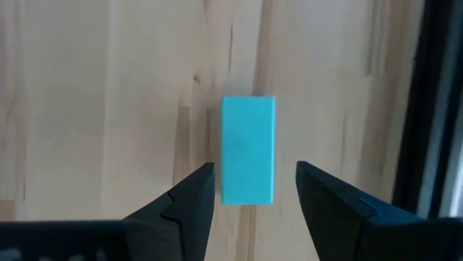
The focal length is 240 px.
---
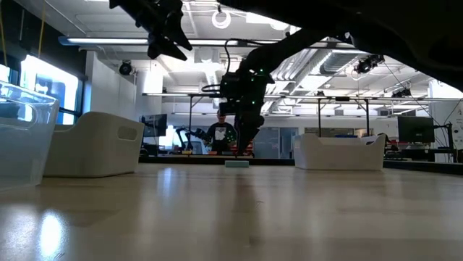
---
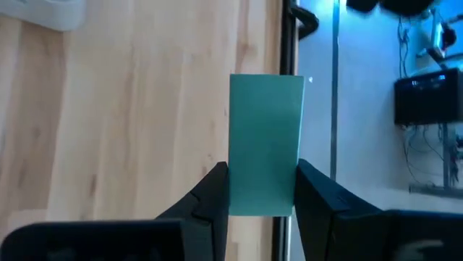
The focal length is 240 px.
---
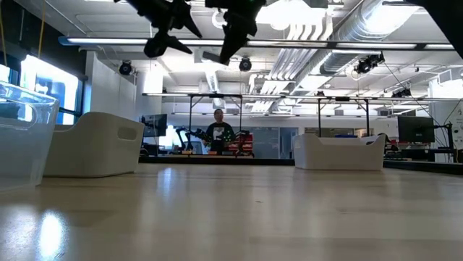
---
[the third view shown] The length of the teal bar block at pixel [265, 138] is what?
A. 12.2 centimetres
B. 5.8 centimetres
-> B.
